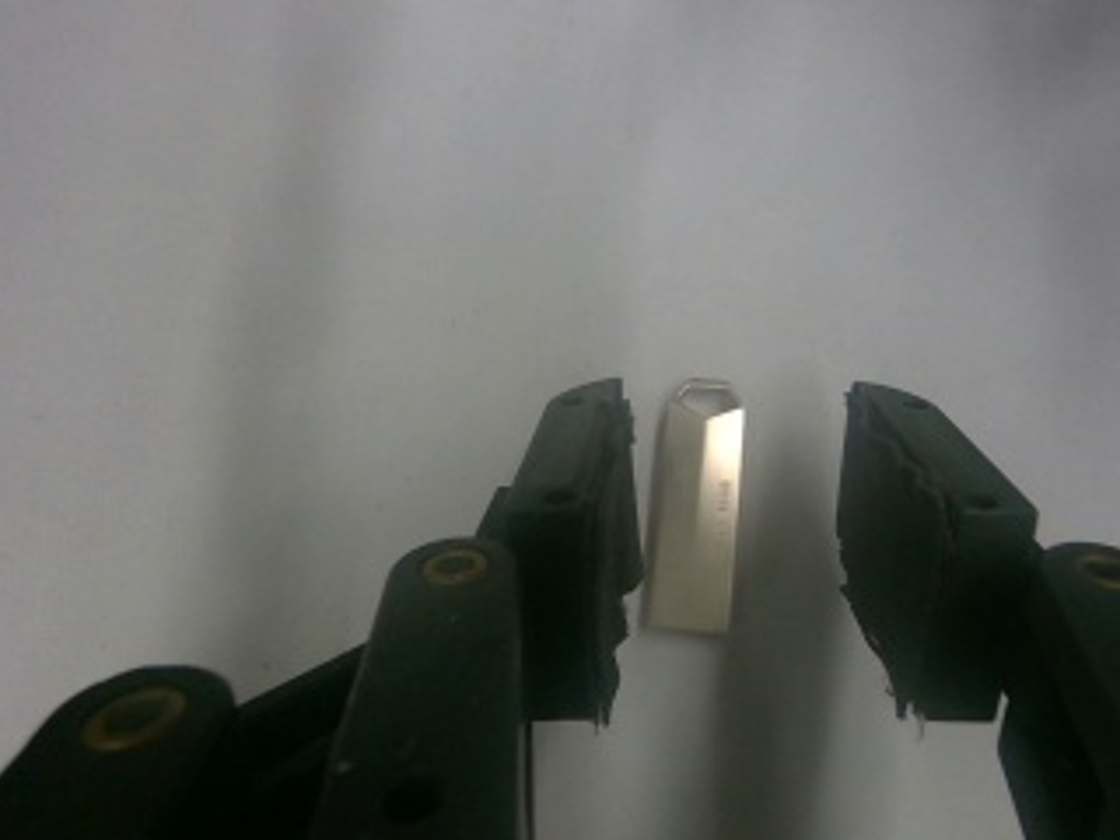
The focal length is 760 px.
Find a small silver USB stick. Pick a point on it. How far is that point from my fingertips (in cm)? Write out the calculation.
Where the fingertips would meet: at (730, 471), depth ≈ 11.4 cm
Small silver USB stick: at (694, 509), depth ≈ 11.8 cm
Forward = object depth - fingertip depth = 11.8 - 11.4 = 0.4 cm
Right of the fingertips ≈ -0.5 cm
Down from the fingertips ≈ 0.6 cm
Straight-line distance = √(forward² + right² + down²) = √(0.4² + (-0.5)² + 0.6²) = 0.9 cm
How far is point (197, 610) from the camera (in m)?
0.12
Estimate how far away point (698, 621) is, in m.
0.11
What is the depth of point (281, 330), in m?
0.13
